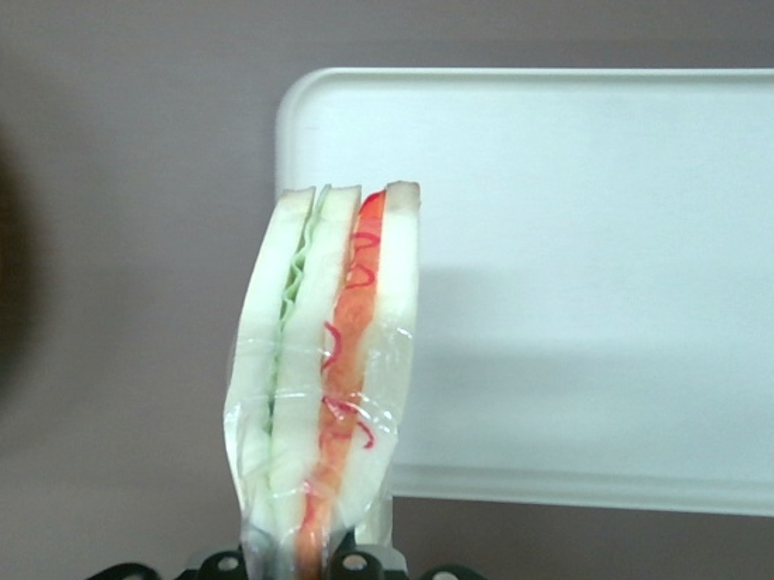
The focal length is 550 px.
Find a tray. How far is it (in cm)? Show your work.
Position in the image: (598, 282)
Endpoints: (534, 503), (536, 70)
Size in the image = sqrt((536 - 534)^2 + (503 - 70)^2) = 433 px
Real size ≈ 27.2 cm
Distance = focal length * real size / size in the image = 550 * 27.2 / 433 = 34.5 cm
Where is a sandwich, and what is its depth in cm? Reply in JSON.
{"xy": [332, 366], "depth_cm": 13.8}
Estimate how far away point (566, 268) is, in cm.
33.5
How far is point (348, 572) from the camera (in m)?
0.114
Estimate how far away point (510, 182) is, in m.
0.328
